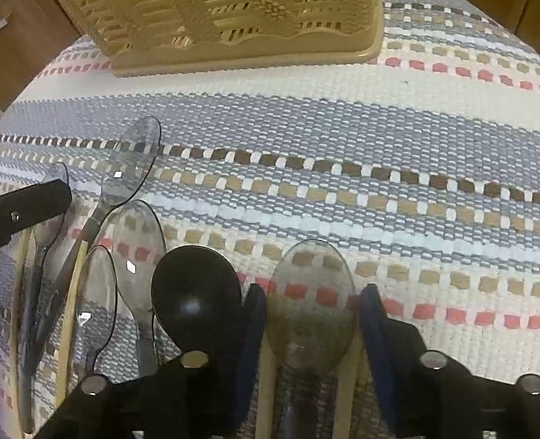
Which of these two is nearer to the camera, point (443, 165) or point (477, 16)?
point (443, 165)

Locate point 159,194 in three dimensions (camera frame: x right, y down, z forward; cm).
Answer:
(-5.7, -1.3, 16.9)

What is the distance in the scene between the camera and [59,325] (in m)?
0.161

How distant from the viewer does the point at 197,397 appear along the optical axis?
73 millimetres

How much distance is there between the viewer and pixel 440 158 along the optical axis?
13.9 centimetres

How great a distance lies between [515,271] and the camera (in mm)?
114

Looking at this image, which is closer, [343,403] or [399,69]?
[343,403]

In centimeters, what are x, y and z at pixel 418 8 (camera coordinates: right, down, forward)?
(9.1, -13.6, 17.2)

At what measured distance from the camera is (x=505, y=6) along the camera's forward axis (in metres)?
0.262

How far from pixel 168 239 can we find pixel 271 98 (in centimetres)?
8.9

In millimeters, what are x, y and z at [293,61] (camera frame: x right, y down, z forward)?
(11, -87, 174)

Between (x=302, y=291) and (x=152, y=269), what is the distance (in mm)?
73

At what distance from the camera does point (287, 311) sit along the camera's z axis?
133 millimetres

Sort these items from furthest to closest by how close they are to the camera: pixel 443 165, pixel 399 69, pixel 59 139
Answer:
pixel 59 139, pixel 399 69, pixel 443 165

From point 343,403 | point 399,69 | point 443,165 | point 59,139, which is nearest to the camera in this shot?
point 343,403

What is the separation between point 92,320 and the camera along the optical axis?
0.156m

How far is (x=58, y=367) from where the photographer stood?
14.6 centimetres

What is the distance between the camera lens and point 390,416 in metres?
0.065

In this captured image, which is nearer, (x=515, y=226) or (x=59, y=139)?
(x=515, y=226)

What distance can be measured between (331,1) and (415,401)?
0.528ft

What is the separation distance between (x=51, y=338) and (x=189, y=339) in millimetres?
104

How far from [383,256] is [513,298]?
0.060 meters

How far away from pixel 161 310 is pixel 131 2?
157 millimetres
